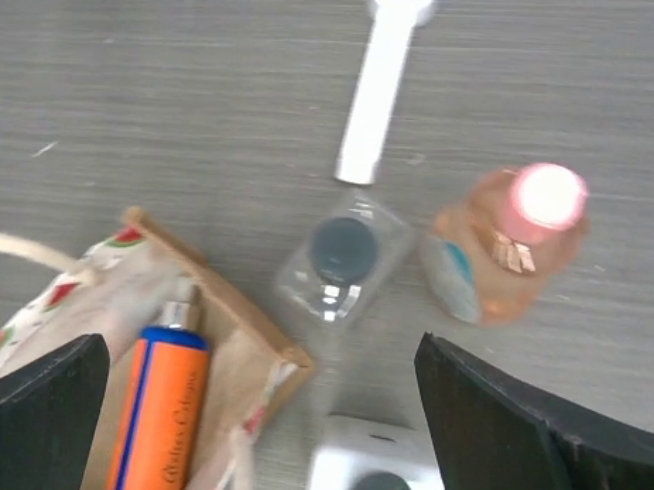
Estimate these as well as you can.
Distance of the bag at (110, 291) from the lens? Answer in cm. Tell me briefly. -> I'd estimate 39.1 centimeters.
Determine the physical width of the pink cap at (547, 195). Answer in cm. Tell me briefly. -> Around 3.3 centimeters, I'd say.
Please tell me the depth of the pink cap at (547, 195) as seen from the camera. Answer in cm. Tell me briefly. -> The depth is 25.0 centimeters.
